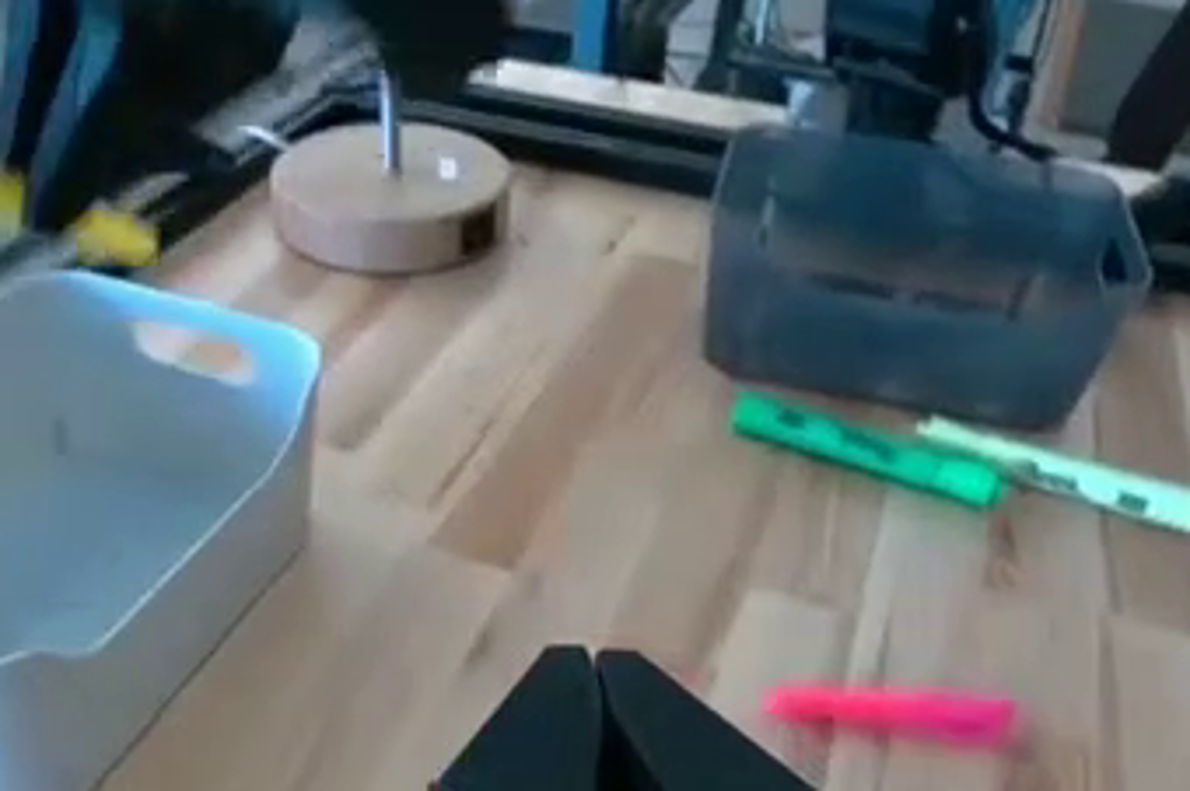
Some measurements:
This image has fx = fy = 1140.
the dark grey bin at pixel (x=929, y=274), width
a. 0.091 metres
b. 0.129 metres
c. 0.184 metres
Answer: c
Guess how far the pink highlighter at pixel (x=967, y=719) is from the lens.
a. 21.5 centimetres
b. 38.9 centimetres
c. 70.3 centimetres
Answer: b
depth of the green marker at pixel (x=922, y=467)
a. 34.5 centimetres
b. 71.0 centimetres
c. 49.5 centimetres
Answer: c
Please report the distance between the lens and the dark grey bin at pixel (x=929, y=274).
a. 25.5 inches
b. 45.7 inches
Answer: a
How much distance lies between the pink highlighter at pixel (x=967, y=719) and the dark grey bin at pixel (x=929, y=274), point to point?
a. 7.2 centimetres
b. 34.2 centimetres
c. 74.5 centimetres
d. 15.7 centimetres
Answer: b
